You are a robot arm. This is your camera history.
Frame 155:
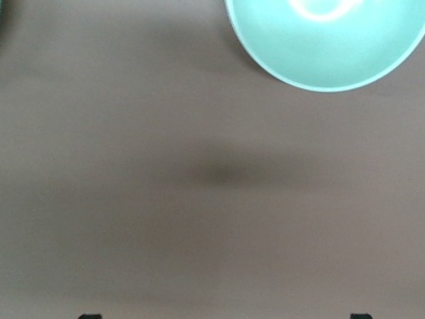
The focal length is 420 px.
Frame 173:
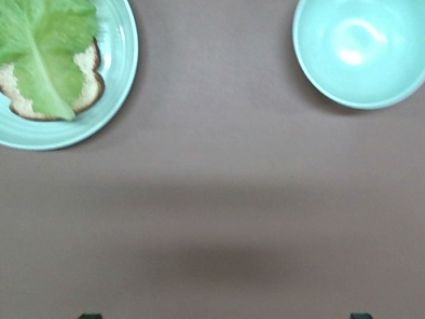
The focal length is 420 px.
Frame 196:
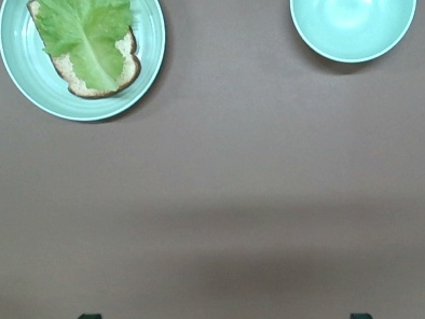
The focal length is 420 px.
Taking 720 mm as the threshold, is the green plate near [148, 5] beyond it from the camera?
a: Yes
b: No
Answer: b: No
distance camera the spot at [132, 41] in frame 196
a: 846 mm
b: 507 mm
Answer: b: 507 mm
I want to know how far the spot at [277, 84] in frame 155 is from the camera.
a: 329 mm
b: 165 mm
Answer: a: 329 mm
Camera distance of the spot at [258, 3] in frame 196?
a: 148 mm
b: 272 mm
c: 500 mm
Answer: c: 500 mm
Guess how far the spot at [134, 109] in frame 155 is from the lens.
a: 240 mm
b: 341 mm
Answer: b: 341 mm
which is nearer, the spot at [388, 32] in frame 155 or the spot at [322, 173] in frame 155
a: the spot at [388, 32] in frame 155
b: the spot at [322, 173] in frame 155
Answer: a: the spot at [388, 32] in frame 155
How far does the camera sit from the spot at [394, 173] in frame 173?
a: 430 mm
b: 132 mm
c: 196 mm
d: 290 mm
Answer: a: 430 mm
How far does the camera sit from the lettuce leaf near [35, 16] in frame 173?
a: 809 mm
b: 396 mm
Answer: b: 396 mm
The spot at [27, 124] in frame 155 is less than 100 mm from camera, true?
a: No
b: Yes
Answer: a: No
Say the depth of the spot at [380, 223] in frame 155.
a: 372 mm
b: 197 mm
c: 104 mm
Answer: a: 372 mm
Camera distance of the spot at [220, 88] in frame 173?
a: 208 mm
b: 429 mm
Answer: b: 429 mm
